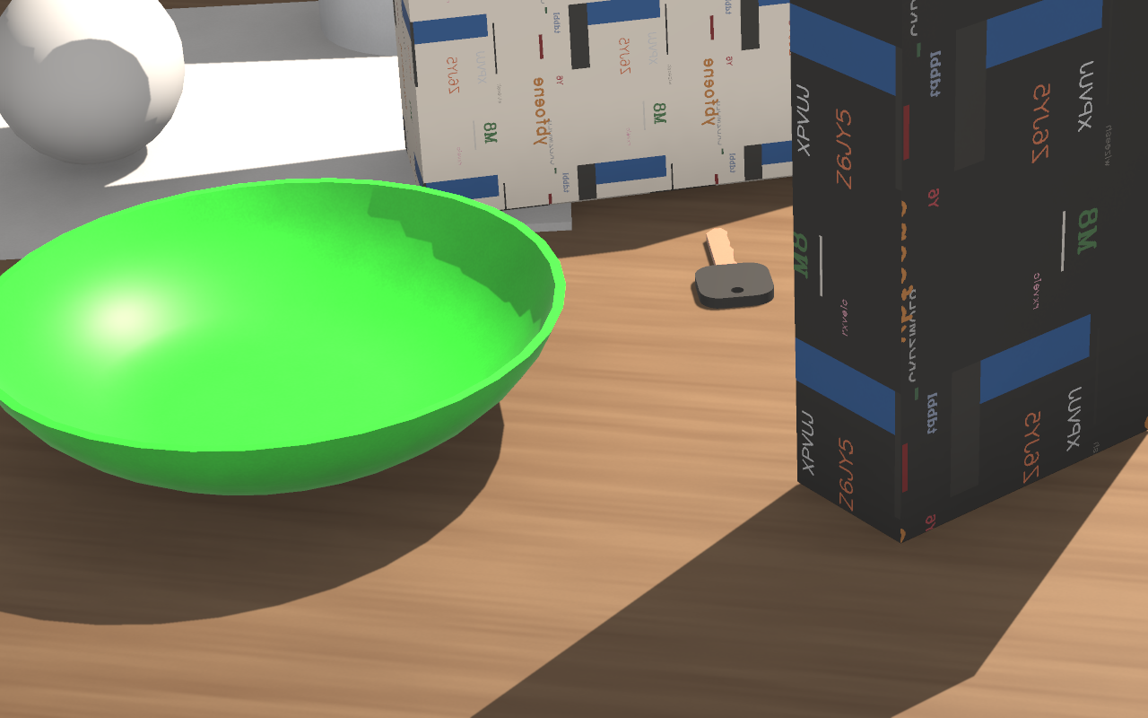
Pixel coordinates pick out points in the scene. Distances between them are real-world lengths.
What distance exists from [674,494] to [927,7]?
164 millimetres

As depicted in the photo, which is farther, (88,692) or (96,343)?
(96,343)

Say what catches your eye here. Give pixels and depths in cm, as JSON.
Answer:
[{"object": "ball", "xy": [89, 75], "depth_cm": 94.3}]

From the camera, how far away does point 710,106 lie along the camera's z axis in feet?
3.05

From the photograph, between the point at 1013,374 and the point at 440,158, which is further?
the point at 440,158

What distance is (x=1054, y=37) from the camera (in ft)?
2.33

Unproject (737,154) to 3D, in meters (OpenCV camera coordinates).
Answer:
(0.054, -0.067, 0.939)

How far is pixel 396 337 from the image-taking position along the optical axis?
85.2 centimetres

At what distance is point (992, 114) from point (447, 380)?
0.643 ft

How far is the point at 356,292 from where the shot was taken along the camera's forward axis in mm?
867

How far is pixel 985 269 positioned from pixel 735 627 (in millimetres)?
111

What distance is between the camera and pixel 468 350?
833 millimetres

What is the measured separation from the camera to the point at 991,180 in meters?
0.72

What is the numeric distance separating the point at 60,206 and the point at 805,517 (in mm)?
318

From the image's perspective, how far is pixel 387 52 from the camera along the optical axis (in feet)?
3.48

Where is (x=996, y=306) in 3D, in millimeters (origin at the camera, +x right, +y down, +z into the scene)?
(109, -14, 734)

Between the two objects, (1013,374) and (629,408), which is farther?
(629,408)

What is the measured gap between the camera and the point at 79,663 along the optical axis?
0.72 metres
